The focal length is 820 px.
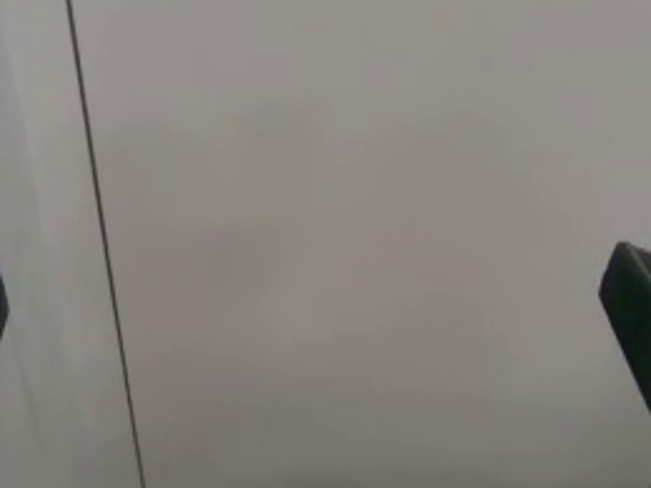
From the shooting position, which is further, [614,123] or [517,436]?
[517,436]

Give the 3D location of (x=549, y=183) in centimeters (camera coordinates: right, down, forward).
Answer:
(12.3, -3.3, 47.2)

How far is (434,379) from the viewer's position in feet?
1.824

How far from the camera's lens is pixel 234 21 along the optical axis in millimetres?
408

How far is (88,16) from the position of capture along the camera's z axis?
0.402m

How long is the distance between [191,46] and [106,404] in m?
0.273

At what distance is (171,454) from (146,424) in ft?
0.109

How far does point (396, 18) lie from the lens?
41.3cm

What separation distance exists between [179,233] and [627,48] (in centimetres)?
25.7

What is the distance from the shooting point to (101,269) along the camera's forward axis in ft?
1.623

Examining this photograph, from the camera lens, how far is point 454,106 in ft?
1.445

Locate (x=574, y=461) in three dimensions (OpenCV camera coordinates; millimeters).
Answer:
(184, 163, 616)

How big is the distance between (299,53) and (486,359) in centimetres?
24.5

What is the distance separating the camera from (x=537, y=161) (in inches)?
18.21

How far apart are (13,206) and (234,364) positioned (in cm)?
19.0

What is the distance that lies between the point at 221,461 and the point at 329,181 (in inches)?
9.73

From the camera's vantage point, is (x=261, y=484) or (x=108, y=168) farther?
(x=261, y=484)

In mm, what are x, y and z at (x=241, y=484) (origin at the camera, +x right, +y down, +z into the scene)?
(-64, 183, 607)

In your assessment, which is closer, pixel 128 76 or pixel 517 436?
pixel 128 76

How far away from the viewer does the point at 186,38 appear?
1.351 ft

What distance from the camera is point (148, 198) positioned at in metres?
0.464
